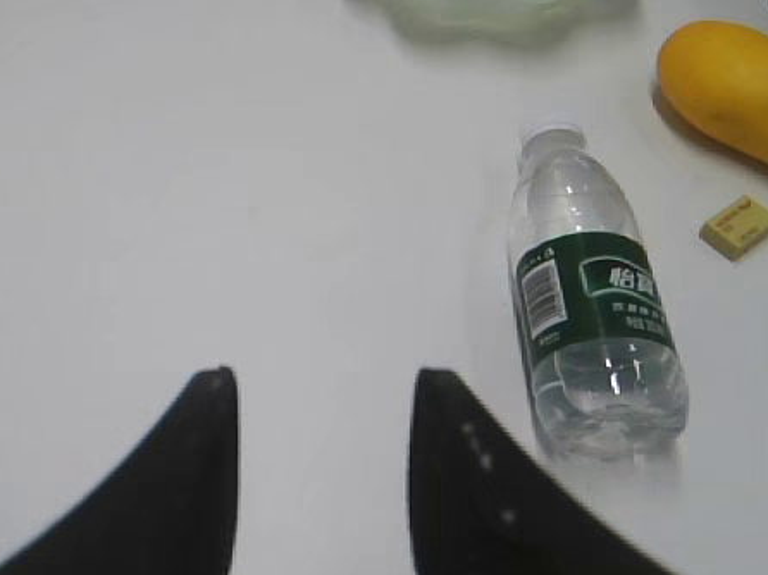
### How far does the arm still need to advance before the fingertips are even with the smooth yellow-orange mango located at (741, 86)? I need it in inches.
13.6

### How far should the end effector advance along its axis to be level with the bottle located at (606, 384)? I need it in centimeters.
19.1

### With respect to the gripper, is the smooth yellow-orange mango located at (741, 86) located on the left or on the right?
right

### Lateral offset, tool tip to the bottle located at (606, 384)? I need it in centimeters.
right 11.6

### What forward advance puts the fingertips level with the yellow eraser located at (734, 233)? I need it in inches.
11.7

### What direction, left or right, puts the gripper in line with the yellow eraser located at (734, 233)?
right

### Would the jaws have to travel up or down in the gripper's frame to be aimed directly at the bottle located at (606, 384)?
down

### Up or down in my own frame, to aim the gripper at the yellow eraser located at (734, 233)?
down

